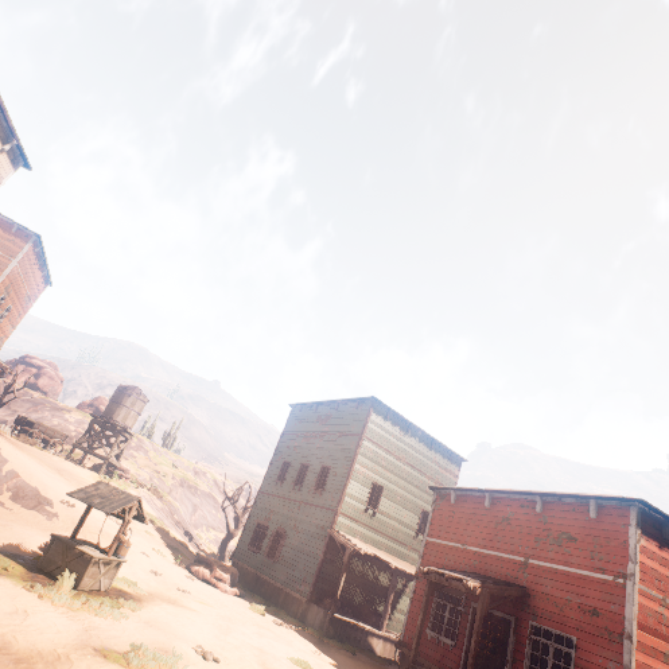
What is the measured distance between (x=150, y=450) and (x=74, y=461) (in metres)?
13.5

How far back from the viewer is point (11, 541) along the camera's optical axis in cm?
1134

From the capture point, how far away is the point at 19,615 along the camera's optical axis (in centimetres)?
689

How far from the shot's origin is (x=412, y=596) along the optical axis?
55.7 ft

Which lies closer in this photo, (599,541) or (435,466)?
(599,541)

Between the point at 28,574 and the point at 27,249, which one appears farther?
the point at 27,249

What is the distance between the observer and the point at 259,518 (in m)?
25.1

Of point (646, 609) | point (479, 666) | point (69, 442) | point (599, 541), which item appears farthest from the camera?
point (69, 442)

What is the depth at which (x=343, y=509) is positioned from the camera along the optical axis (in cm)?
2092

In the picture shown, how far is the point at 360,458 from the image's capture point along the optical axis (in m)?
22.1

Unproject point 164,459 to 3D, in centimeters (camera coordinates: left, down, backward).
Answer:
(1997, 1477, -4836)

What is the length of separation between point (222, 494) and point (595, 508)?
4528cm

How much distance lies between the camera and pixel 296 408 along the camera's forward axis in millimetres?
29053

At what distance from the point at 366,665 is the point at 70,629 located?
39.3ft

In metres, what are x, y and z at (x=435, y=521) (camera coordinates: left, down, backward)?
(-4.13, 7.90, -18.12)

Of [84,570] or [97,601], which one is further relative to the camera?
[84,570]

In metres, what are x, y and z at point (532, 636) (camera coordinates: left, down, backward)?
(-5.67, 8.79, -12.65)

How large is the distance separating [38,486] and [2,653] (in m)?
14.5

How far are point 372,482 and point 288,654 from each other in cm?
1108

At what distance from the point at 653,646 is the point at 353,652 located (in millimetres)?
10042

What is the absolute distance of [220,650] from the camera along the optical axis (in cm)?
944

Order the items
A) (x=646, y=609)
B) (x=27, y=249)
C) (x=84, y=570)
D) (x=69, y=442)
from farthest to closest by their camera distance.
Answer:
(x=69, y=442)
(x=27, y=249)
(x=646, y=609)
(x=84, y=570)

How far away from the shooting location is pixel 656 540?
12384 mm
